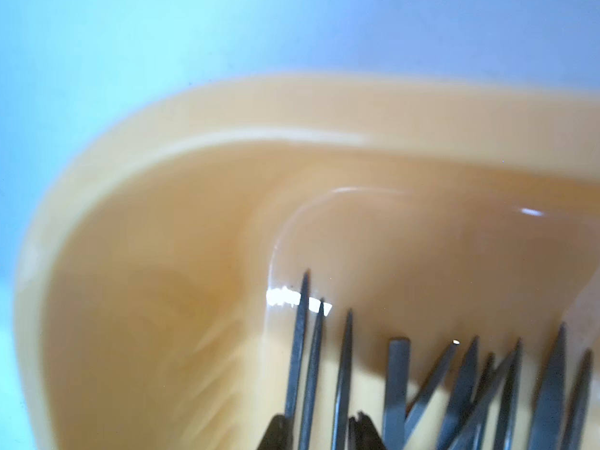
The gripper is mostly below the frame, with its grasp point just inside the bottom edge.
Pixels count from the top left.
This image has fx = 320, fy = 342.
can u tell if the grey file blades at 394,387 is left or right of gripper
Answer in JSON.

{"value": "right"}

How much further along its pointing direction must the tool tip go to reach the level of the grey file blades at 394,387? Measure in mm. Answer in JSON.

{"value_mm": 14}

